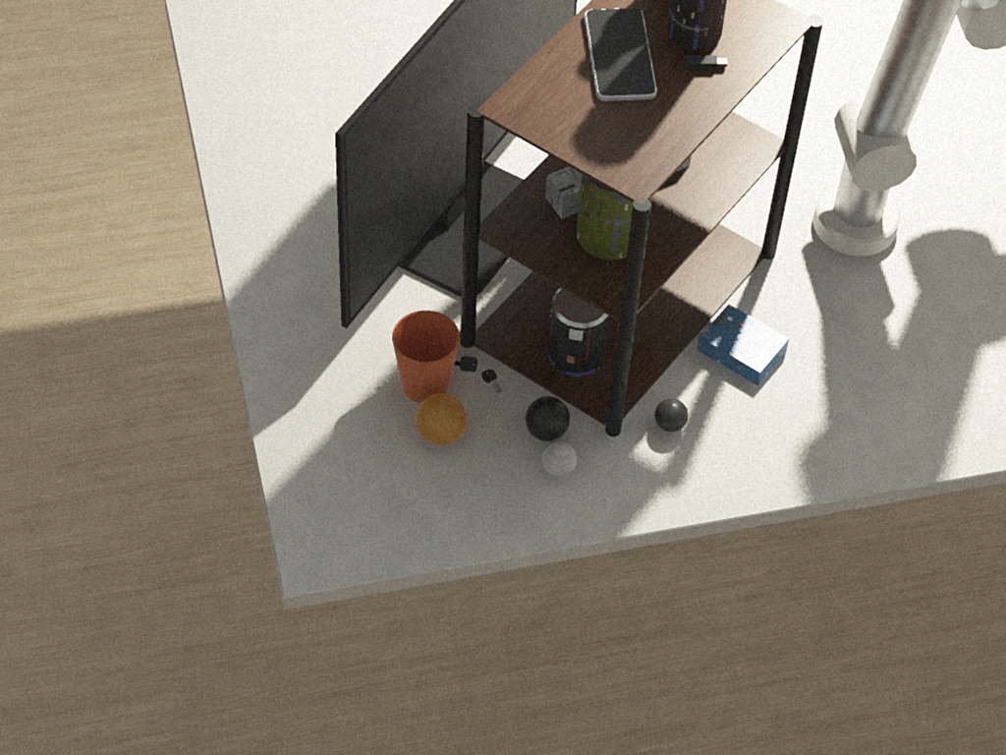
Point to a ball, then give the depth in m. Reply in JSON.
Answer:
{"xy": [559, 459], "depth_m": 2.802}

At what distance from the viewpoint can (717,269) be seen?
9.962ft

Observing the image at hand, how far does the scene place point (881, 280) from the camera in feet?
9.98

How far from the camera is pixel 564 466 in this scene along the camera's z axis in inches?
110.40

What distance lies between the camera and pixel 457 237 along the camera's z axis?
3.05 metres

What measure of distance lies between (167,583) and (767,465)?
124.0 cm

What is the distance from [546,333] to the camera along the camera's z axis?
9.715ft

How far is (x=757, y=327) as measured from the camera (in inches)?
116.16

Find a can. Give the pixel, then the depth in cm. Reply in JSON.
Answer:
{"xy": [576, 335], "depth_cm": 284.8}

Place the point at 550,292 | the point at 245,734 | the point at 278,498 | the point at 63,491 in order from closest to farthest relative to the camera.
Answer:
the point at 278,498, the point at 550,292, the point at 245,734, the point at 63,491

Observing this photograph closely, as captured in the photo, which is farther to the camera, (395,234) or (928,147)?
(928,147)

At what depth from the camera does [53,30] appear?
14.573 feet

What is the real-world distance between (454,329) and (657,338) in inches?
11.35

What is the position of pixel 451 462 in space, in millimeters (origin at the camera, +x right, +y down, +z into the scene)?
(-65, 106, 2841)

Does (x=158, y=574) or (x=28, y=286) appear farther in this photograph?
(x=28, y=286)

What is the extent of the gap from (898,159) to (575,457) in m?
0.58

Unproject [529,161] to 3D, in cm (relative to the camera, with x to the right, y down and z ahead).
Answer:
(3.6, -29.9, 314.8)

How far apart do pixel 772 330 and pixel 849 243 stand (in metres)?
0.19

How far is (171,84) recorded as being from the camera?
4.37m
